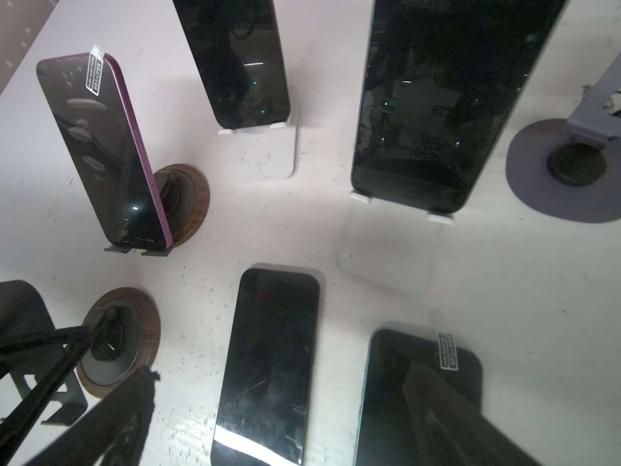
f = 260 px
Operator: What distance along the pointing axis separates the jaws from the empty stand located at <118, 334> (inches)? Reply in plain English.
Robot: Around 4.6 inches to go.
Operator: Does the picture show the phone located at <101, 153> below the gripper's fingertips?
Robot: No.
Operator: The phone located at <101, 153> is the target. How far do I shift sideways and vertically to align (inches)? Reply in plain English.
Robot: 5.8 inches left and 1.8 inches up.
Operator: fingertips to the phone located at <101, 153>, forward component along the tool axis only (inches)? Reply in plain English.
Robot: Something like 5.8 inches.
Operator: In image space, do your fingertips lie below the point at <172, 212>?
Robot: Yes.
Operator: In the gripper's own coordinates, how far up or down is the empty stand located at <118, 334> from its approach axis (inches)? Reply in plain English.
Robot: The gripper should go 4.1 inches down.
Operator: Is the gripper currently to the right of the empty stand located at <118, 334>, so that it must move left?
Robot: yes
